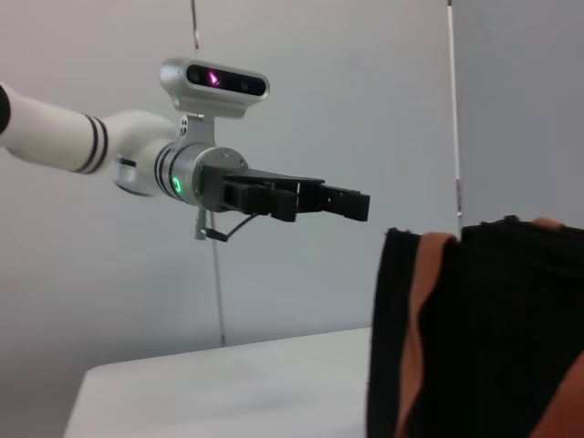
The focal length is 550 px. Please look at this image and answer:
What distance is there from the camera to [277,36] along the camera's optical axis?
843mm

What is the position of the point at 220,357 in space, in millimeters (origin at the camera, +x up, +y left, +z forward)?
(-194, 110, 785)

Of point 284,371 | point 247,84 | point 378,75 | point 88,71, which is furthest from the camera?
point 378,75

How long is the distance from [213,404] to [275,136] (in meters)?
0.411

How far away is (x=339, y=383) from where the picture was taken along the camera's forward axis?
65.5 centimetres

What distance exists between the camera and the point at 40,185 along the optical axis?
2.570 ft

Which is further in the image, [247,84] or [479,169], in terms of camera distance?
[479,169]

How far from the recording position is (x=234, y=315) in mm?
853

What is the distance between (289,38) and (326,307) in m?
0.422

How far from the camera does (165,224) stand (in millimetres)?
825

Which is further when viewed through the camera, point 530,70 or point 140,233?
point 140,233

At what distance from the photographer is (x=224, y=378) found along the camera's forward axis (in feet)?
2.288

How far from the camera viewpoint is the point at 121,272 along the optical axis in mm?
814

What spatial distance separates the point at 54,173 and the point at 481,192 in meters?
0.630

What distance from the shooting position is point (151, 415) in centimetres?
59.7

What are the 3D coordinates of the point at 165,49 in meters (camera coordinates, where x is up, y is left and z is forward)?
(0.249, 0.193, 0.810)

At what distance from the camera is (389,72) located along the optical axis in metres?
0.881

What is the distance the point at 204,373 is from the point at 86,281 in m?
0.232

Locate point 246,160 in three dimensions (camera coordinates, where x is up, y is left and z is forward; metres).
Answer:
(0.092, 0.078, 0.843)

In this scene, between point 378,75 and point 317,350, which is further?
point 378,75

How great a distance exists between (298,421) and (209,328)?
31.7 cm

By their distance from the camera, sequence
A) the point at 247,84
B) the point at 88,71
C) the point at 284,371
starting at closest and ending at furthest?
1. the point at 247,84
2. the point at 284,371
3. the point at 88,71

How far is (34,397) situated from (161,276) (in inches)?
9.55
